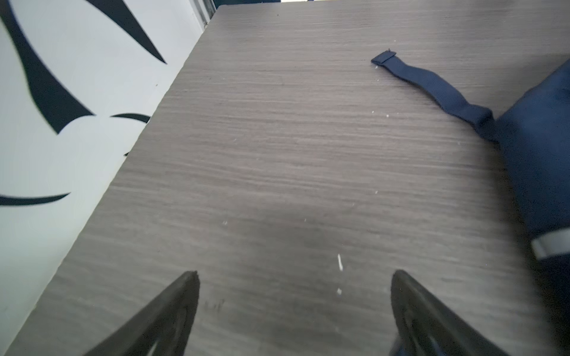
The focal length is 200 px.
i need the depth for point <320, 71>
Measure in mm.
257
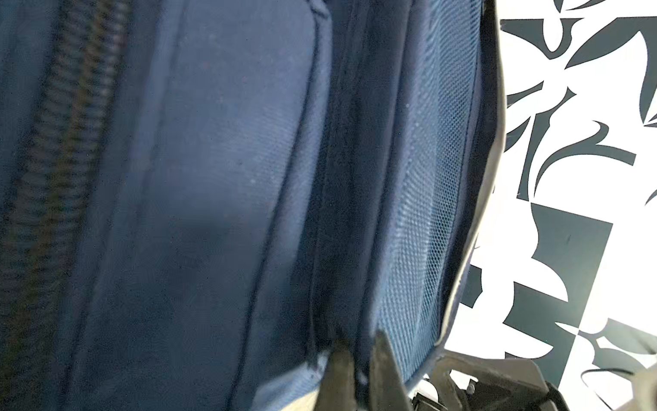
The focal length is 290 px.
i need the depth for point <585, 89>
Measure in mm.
473
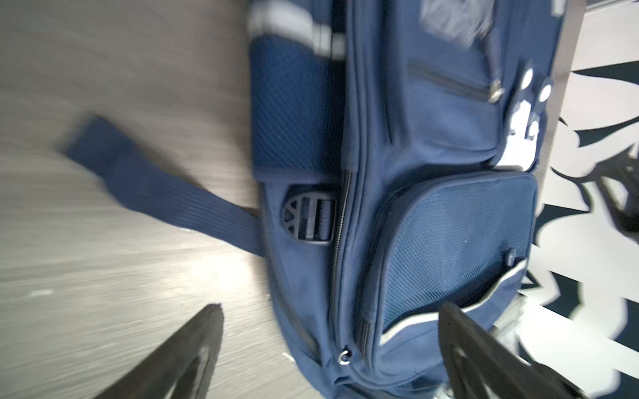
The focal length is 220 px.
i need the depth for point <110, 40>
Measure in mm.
112
